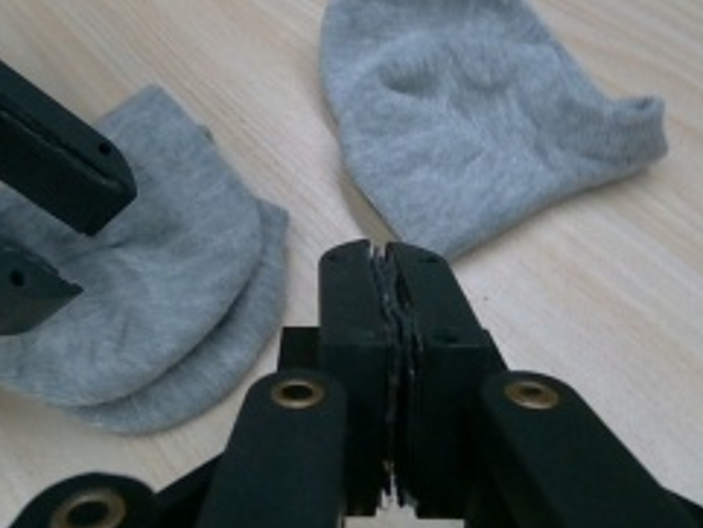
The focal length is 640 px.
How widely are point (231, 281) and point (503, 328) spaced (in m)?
0.07

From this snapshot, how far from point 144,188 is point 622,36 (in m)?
0.17

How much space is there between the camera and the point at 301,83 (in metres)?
0.20

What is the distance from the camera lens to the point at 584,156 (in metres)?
0.17

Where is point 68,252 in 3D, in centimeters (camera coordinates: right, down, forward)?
(-7.4, -0.3, 16.1)

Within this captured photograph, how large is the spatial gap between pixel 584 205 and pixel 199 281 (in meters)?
0.11

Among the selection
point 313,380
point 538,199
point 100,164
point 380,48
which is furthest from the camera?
point 380,48

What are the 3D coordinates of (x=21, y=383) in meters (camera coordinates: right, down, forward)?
(-0.076, 0.027, 0.142)

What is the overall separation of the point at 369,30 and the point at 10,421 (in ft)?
0.49

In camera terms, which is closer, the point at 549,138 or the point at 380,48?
the point at 549,138

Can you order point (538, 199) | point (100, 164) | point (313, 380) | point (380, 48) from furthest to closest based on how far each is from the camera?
point (380, 48), point (538, 199), point (100, 164), point (313, 380)

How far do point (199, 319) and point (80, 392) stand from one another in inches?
1.21

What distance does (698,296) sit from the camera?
0.17 metres

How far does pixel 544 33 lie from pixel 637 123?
4.9 centimetres

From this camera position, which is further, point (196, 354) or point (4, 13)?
point (4, 13)

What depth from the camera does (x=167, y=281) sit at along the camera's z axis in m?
0.15

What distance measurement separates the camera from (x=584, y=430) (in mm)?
62

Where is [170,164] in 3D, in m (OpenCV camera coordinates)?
(-0.047, -0.026, 0.162)

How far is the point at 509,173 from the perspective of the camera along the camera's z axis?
17.3cm

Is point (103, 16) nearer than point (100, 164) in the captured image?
No

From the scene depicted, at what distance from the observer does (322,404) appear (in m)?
0.07

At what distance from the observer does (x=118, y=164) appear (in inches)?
5.40

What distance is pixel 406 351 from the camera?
74mm
